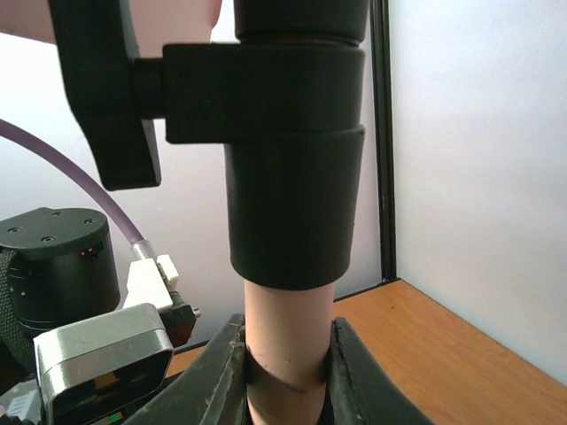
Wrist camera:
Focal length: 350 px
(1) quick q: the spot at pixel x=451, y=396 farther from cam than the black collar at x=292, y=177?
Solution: yes
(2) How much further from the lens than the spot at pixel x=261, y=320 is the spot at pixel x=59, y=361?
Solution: about 5.0 centimetres
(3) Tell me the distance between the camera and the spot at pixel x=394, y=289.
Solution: about 82.9 centimetres
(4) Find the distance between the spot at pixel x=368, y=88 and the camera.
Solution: about 78.6 centimetres
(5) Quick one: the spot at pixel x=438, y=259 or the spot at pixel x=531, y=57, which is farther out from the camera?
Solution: the spot at pixel x=438, y=259
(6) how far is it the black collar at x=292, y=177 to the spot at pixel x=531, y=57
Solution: about 57.5 centimetres
